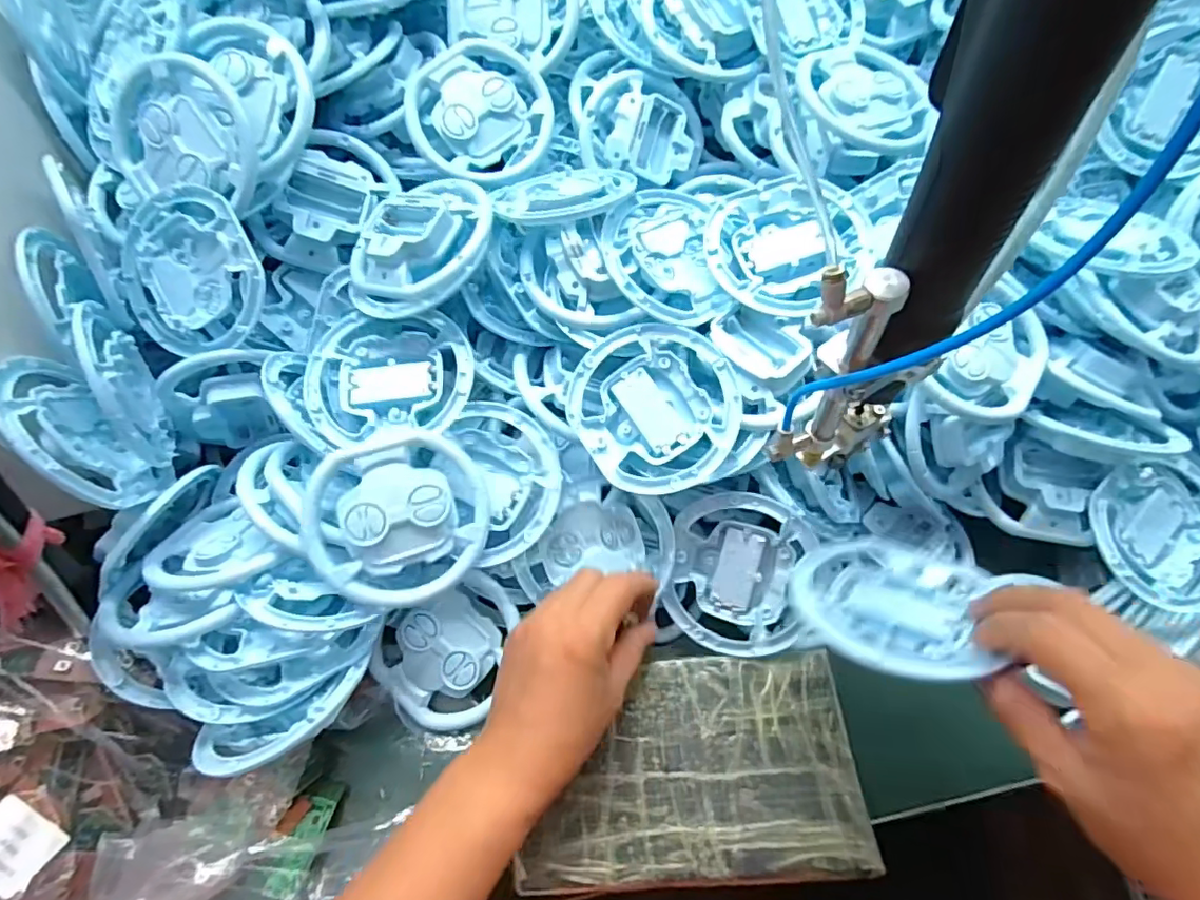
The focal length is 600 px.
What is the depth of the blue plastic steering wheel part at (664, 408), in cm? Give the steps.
Opposite edges: (565, 408), (742, 408)
Physical span ≈ 11.2 cm
Span in pixels = 742 - 565 = 177 px
Distance from the camera = focal length * physical span / span in pixels = 600 * 11.2 / 177 = 38.0 cm
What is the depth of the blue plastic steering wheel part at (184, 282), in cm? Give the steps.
Opposite edges: (190, 185), (190, 356)
Physical span ≈ 11.1 cm
Span in pixels = 356 - 185 = 171 px
Distance from the camera = focal length * physical span / span in pixels = 600 * 11.1 / 171 = 38.9 cm
